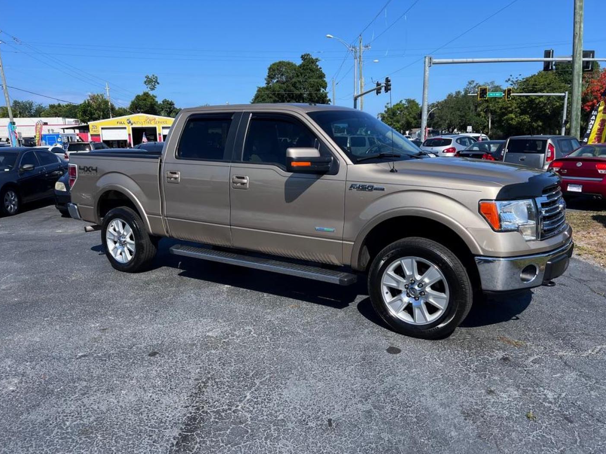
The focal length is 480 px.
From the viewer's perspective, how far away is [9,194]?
11.9 metres

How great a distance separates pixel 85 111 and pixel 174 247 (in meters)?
80.1

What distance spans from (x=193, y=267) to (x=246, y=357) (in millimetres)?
2954

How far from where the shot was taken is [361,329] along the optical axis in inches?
174

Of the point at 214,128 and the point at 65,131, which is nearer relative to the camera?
the point at 214,128

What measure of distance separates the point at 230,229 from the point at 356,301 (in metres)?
1.56

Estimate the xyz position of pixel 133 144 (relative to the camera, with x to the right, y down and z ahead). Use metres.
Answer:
(-19.21, -9.33, 54.57)

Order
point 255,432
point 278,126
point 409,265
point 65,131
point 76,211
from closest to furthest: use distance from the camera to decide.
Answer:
point 255,432, point 409,265, point 278,126, point 76,211, point 65,131

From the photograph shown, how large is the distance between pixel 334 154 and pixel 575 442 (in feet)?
9.41

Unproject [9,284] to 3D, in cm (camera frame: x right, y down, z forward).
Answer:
(-367, 72, 603)

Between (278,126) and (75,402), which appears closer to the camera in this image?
(75,402)

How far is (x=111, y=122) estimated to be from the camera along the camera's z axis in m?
53.8

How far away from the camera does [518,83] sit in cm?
5666

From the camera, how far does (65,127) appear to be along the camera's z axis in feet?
213

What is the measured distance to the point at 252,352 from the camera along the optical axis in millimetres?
4008

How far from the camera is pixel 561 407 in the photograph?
10.3ft

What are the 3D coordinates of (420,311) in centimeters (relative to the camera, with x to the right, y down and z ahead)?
(101, 73, 413)

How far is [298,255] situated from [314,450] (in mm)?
2257

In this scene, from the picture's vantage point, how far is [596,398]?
323 centimetres

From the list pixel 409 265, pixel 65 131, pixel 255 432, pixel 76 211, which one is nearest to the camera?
pixel 255 432

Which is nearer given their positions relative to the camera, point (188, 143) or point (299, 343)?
point (299, 343)

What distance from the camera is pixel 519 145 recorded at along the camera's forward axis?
1348cm

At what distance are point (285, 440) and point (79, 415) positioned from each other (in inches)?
54.5
